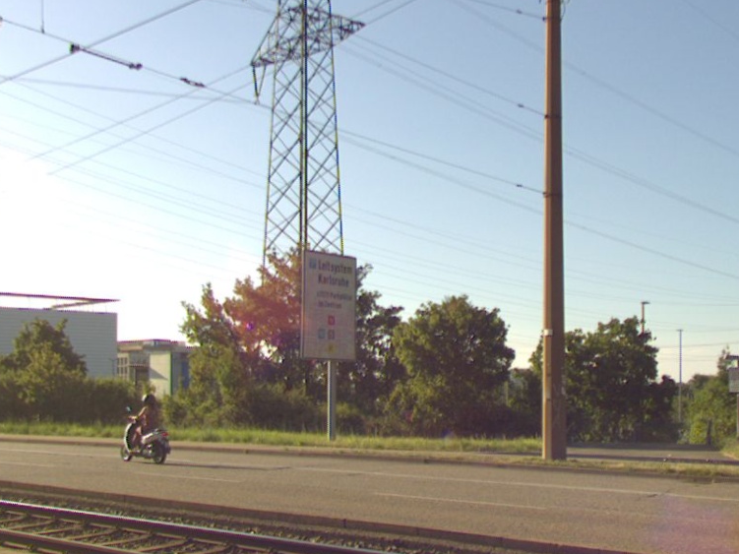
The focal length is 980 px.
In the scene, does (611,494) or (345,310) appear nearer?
(611,494)

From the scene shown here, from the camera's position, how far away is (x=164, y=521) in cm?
1173

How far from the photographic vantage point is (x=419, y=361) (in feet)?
118

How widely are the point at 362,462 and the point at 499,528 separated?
12376 mm

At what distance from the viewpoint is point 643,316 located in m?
54.6

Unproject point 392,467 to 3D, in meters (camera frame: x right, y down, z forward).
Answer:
(0.49, 4.05, 21.10)

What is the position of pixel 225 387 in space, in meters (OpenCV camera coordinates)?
(-5.99, 4.48, 40.52)

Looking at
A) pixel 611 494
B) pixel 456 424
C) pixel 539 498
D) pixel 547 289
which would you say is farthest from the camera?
pixel 456 424

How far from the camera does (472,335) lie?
118 feet

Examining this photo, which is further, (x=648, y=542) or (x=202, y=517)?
(x=202, y=517)

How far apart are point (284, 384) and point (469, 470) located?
22.5 meters

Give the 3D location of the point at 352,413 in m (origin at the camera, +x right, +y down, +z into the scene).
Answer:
(-0.66, 5.22, 38.17)

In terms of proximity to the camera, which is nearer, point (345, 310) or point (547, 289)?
point (547, 289)

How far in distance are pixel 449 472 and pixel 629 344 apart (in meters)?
35.3

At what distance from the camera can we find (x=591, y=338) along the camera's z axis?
183 ft

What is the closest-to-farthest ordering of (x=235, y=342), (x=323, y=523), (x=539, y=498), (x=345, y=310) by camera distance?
(x=323, y=523)
(x=539, y=498)
(x=345, y=310)
(x=235, y=342)

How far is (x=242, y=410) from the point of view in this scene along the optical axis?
3942cm

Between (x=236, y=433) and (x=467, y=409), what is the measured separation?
27.9 ft

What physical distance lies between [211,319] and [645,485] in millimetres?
30276

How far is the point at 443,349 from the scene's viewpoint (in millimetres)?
35221

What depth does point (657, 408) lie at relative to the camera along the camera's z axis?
54.6 metres

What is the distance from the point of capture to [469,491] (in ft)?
49.9

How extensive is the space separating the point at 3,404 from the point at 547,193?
107 ft
